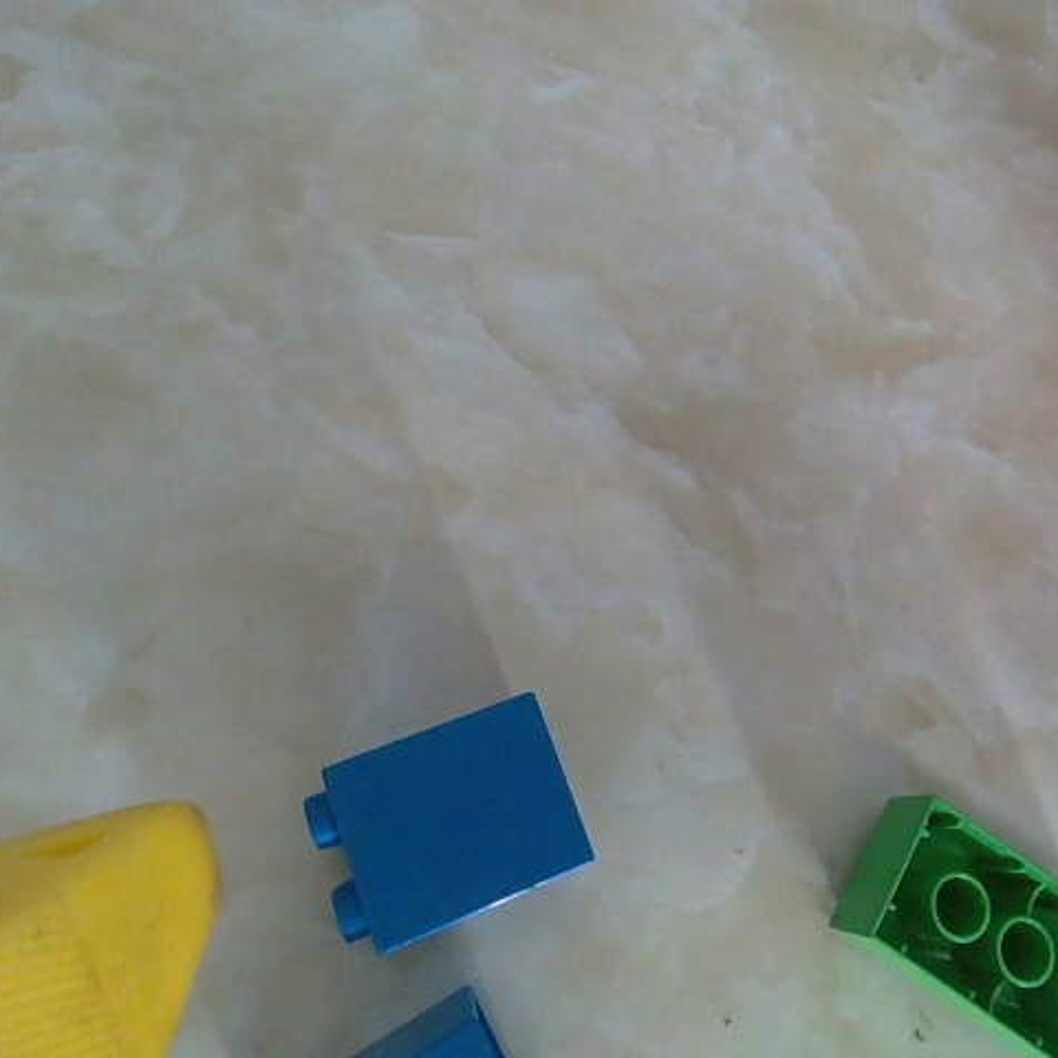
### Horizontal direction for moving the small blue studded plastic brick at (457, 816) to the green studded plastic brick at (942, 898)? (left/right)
right

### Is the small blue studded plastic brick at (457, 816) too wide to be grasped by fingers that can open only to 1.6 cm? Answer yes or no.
Yes

